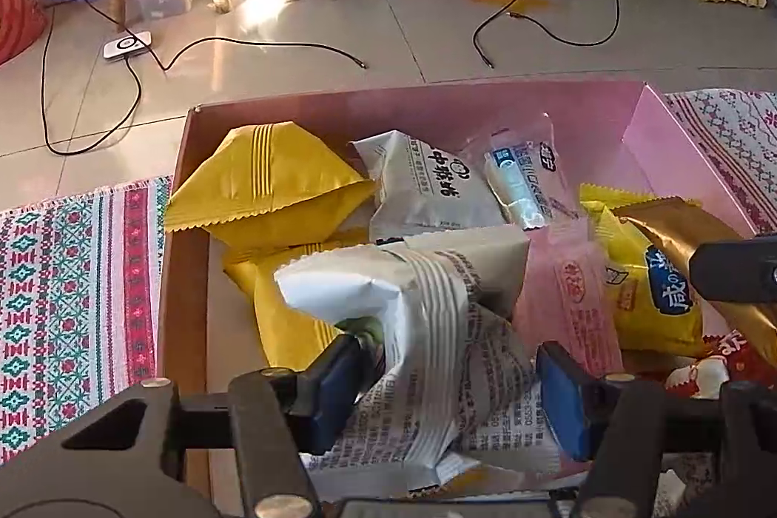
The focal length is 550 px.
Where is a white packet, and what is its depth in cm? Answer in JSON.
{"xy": [442, 292], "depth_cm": 12.6}
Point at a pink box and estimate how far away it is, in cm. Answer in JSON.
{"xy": [619, 135], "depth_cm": 32.5}
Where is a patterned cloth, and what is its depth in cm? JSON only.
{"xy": [6, 323], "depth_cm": 20.4}
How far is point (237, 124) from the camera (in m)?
0.26
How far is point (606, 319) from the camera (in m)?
0.19
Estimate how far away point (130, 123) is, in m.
0.77
